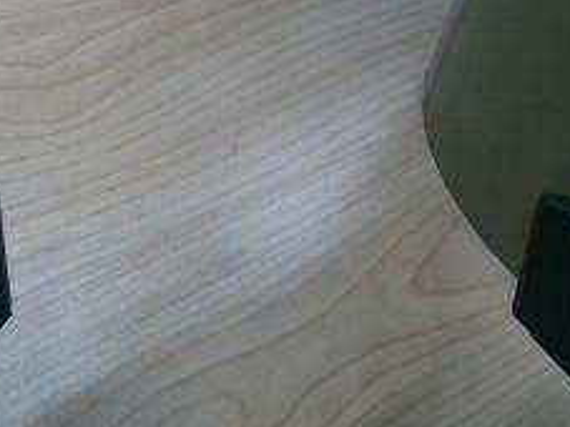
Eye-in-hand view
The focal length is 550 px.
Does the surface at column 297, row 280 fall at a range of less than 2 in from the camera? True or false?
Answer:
false
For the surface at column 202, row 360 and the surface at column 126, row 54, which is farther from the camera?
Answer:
Looks like the surface at column 126, row 54.
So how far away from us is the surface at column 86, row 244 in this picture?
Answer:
Roughly 5.2 in from the viewpoint.
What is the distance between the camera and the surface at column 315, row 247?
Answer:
It's roughly 5.7 in from the lens.
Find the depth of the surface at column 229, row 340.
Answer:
Estimated at 4.9 in.
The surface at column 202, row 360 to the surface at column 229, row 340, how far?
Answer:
They're about 0.3 in apart.
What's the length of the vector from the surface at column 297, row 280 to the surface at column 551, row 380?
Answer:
Roughly 2.4 in in a straight line.
